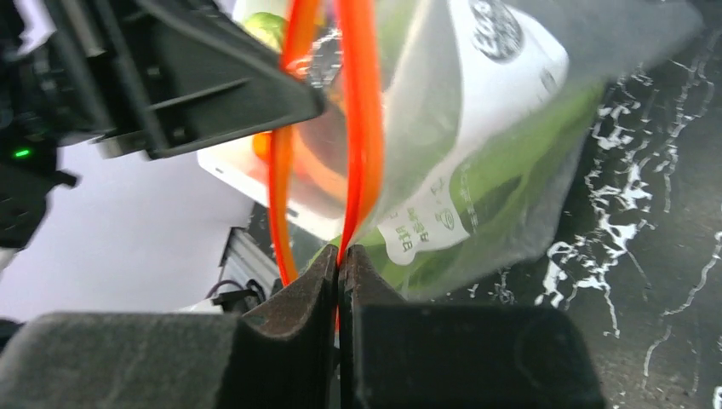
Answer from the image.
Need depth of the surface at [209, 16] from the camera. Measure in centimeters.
Approx. 17 centimeters
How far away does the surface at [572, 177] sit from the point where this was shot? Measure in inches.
Approx. 14 inches
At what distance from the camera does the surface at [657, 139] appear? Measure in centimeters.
Approx. 31 centimeters
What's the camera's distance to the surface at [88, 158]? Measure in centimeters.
Approx. 59 centimeters
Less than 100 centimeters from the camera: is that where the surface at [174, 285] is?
Yes
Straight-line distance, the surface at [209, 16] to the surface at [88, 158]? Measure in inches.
Approx. 22 inches
